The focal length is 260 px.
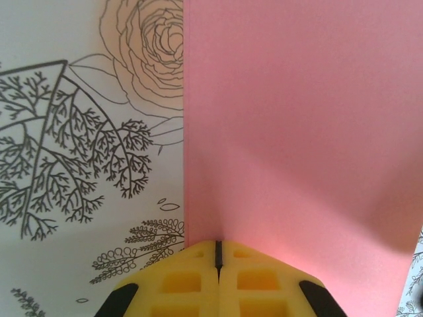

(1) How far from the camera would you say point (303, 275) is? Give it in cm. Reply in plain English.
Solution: Looks like 7 cm.
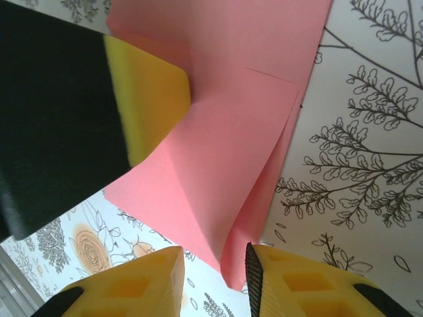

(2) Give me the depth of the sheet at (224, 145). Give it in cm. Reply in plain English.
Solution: I'd say 10 cm.
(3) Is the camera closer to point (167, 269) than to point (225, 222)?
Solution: Yes.
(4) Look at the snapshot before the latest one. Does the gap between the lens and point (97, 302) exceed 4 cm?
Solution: Yes.
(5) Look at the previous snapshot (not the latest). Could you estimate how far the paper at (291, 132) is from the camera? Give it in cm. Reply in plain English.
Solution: It's about 9 cm away.
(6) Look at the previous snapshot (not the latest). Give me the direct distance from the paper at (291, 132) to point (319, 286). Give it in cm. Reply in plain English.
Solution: Close to 5 cm.
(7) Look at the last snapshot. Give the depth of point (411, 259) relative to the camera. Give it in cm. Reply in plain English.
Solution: Roughly 8 cm from the viewpoint.
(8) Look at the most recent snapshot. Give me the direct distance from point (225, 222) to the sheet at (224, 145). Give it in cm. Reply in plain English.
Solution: Around 3 cm.
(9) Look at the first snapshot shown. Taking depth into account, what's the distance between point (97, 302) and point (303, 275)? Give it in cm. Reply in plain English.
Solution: ~6 cm
